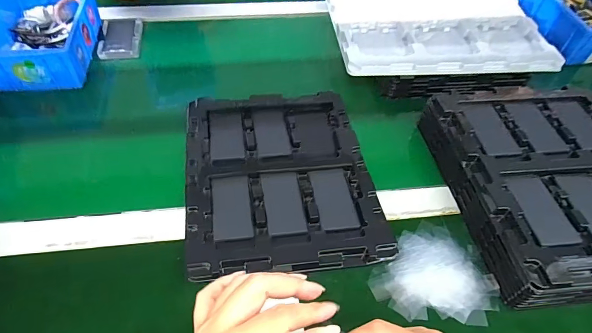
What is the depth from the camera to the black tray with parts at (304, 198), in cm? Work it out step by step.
Opposite edges: (184, 238), (396, 238)
Real span across the view ≈ 25.5 cm
Span in pixels = 396 − 184 = 212 px
Focal length ≈ 370 px
Distance = focal length × real span ÷ span in pixels = 370 × 25.5 ÷ 212 = 44.5 cm
